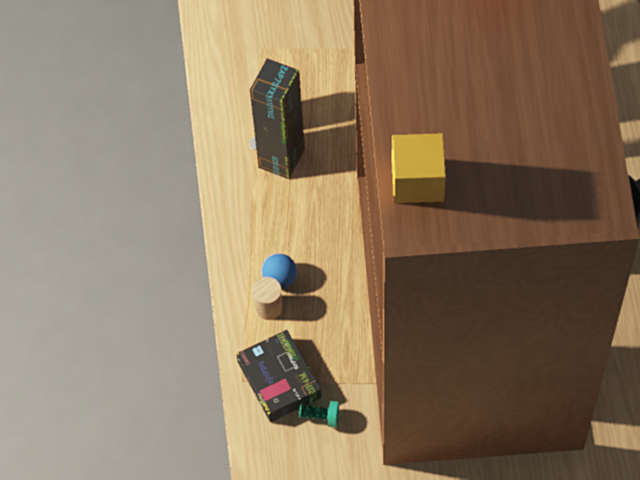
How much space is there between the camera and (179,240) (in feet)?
10.29

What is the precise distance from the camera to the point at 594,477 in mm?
2153

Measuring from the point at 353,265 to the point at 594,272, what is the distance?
570 millimetres

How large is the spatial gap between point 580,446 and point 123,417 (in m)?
1.03

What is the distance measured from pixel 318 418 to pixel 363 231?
254mm

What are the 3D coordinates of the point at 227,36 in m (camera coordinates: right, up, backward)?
(-0.121, 0.267, -2.452)

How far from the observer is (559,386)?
2.00 metres

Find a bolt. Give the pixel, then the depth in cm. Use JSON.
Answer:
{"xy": [322, 413], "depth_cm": 217.7}

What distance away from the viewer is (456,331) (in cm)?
185.6

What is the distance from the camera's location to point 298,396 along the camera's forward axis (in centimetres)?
218.0

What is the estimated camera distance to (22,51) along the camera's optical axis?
3323mm

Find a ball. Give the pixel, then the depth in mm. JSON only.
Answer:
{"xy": [280, 269], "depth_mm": 2242}

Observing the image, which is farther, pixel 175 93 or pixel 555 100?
pixel 175 93

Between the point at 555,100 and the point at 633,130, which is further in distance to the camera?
the point at 633,130

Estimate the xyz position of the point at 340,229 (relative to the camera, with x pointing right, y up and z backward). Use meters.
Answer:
(0.025, 0.013, -2.312)

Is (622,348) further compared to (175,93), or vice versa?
(175,93)

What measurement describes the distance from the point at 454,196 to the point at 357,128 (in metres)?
0.52

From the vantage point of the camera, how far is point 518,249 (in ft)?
5.60

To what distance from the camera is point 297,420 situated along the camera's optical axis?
7.204 feet
